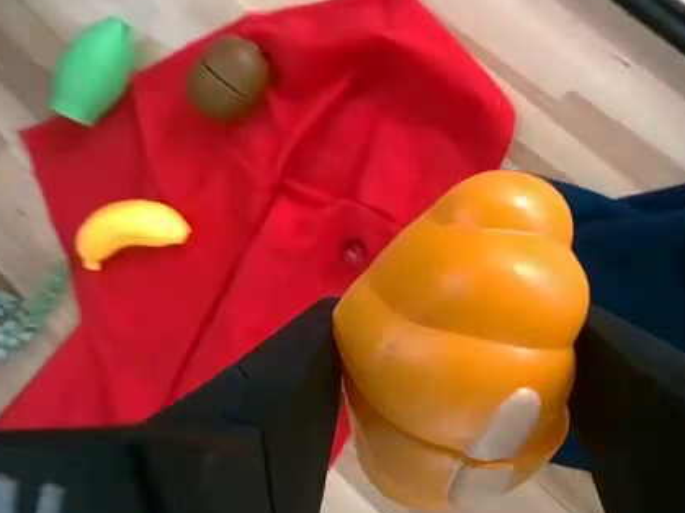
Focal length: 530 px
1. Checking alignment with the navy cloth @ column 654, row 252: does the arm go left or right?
Right.
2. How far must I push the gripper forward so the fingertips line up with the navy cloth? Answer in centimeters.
25.0cm.
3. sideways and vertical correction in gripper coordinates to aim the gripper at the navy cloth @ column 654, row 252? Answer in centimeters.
Right by 16.5cm and down by 9.2cm.
